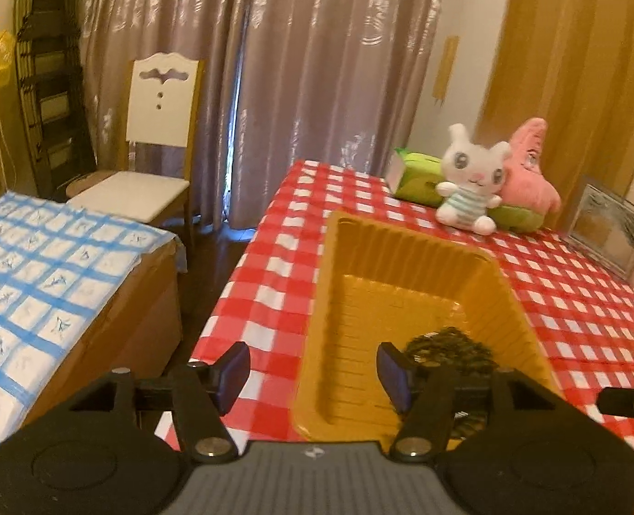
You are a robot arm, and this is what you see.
[request] I want to know how far pixel [326, 380] is from the camera. Round it.
[reply] 0.3 metres.
[request] At what distance from the camera does pixel [370, 171] appear? Round it.
[reply] 1.5 metres.
[request] Tell me how far into the scene pixel [98, 97] sits, measured from the camera. Round it.
[reply] 1.5 metres.
[request] quick check: pixel [473, 141] or pixel [293, 91] closer to cam?
[reply] Pixel [473, 141].
[request] Find the distance between pixel [370, 171] and pixel [98, 97]. Round it.
[reply] 1.6 metres.
[request] Now determine: pixel [81, 343] or pixel [405, 100], which is farther from the camera?
[reply] Pixel [405, 100].
[request] How far is pixel [293, 91] to pixel [81, 343]? Round it.
[reply] 1.3 metres.
